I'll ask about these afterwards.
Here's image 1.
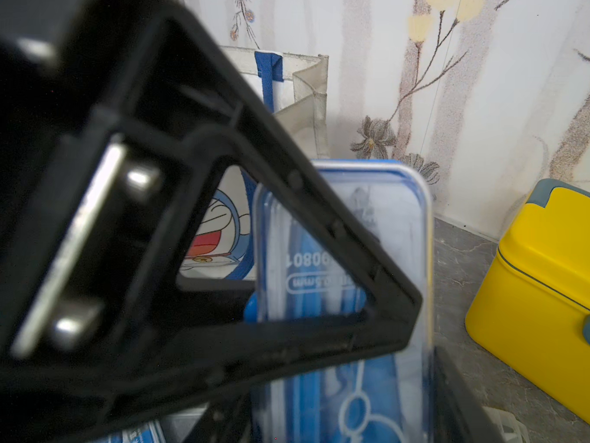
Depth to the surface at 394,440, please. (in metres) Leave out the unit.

0.075

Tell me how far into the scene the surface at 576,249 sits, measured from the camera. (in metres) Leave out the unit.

0.232

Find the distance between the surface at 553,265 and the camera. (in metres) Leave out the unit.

0.223

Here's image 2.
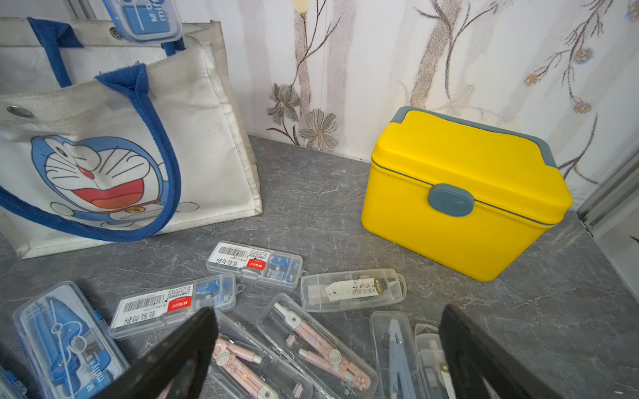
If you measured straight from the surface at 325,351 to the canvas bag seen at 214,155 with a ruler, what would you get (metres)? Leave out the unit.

0.259

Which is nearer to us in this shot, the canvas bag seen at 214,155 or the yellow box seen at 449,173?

yellow box

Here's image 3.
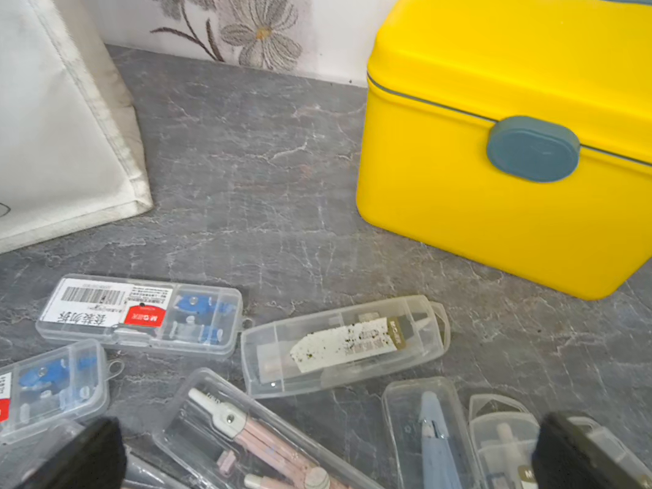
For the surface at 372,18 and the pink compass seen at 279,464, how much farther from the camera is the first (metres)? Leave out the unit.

0.197

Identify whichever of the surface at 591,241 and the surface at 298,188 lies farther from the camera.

surface at 298,188

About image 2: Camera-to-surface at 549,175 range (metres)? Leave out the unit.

0.256

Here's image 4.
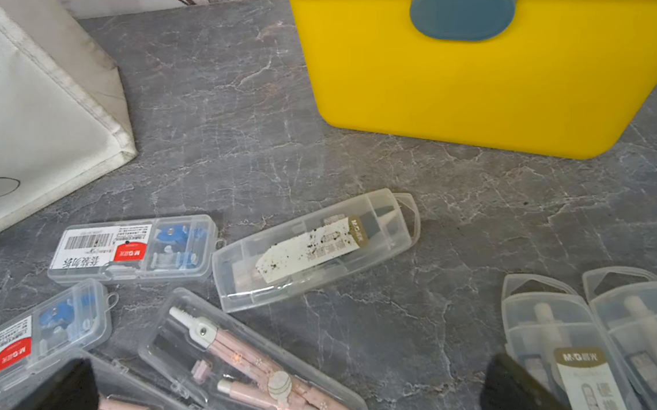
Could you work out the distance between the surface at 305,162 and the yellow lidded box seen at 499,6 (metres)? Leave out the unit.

0.170

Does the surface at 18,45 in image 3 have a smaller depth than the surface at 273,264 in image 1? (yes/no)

No

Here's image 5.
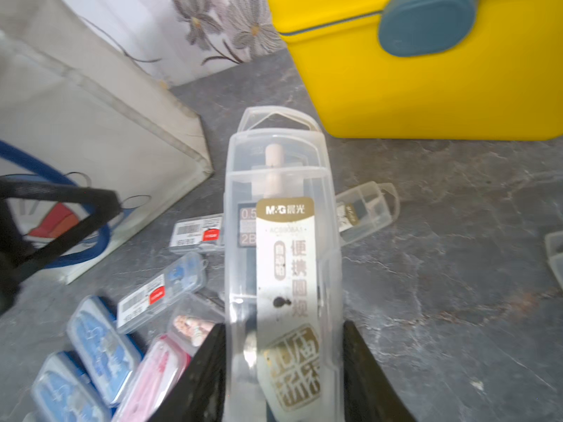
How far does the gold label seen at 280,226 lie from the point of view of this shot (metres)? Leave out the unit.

0.081

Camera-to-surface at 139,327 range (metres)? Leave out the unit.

0.296

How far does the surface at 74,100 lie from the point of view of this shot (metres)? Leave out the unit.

0.223

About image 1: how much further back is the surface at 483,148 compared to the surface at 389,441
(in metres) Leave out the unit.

0.342

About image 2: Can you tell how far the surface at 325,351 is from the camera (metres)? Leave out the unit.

0.244

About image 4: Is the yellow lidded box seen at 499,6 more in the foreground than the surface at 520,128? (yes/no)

Yes

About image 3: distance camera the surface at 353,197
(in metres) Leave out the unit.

0.374

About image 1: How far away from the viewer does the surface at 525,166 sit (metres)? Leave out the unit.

0.391

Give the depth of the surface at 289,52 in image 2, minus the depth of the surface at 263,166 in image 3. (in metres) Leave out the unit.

0.085

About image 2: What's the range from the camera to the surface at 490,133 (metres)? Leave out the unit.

0.313

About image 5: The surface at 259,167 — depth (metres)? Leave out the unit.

0.088

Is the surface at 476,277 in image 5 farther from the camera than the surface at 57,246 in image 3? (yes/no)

No

